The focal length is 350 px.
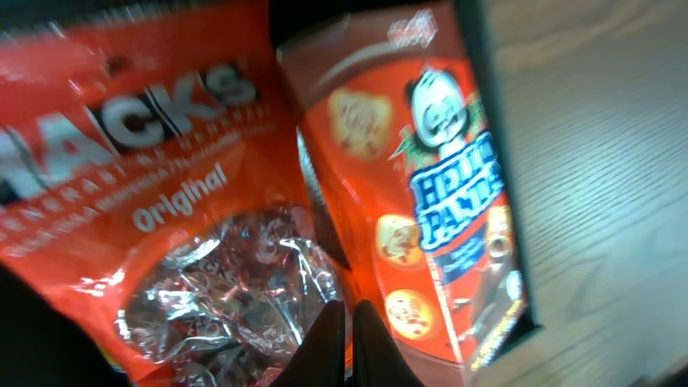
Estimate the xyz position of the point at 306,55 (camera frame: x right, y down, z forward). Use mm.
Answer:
(-12, -43, 109)

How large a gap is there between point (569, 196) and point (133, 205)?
29.1cm

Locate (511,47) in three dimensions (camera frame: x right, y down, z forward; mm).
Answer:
(107, -95, 225)

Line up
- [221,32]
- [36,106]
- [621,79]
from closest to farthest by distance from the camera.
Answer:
1. [36,106]
2. [221,32]
3. [621,79]

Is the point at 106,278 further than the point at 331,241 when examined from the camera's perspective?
No

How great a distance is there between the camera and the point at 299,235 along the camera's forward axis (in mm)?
125

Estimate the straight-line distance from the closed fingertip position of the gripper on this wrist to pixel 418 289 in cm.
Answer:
3.8

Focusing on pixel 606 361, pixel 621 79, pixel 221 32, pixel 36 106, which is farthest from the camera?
pixel 606 361

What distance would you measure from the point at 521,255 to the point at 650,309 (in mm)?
303

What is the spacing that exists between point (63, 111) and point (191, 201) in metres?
0.04

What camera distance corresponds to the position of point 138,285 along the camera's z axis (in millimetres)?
108

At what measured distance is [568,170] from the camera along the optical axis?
26.5 cm

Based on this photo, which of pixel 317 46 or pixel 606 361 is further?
pixel 606 361

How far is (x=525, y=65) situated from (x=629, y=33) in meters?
0.10

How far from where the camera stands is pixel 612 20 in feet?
0.83

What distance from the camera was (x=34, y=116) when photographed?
0.10 m

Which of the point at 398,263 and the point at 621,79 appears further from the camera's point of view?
the point at 621,79

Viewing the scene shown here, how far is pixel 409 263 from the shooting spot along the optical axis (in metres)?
0.12

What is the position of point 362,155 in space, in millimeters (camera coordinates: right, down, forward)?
(5, -12, 111)

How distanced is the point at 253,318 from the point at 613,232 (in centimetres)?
31.8

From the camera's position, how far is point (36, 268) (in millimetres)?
93

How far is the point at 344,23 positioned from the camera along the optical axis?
0.352ft

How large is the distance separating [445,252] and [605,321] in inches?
12.05

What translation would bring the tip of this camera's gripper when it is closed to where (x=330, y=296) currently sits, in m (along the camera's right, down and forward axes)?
(-0.005, 0.004, 0.035)

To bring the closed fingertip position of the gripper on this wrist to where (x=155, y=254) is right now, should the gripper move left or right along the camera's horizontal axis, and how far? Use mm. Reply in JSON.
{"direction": "left", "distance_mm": 58}

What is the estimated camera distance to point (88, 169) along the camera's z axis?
0.325ft

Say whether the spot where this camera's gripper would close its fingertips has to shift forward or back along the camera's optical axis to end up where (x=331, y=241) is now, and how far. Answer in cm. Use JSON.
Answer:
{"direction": "forward", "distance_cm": 3.4}
